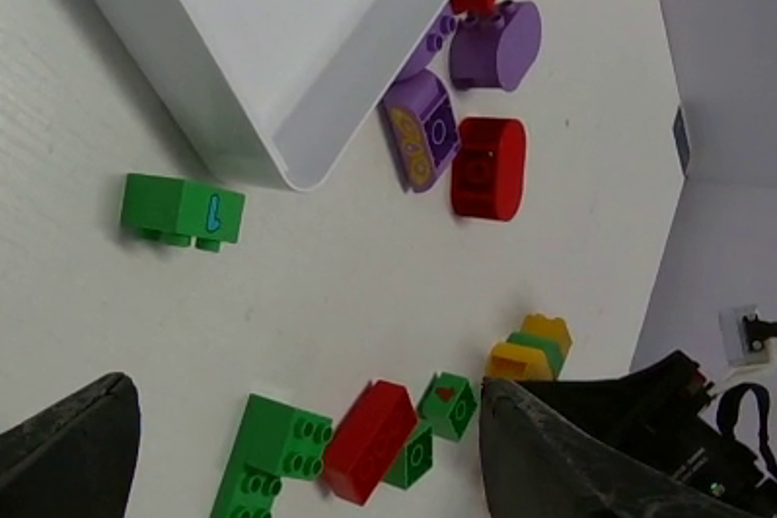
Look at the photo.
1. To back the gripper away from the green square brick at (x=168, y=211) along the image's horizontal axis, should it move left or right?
right
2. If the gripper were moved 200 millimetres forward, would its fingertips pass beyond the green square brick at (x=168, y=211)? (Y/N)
Y
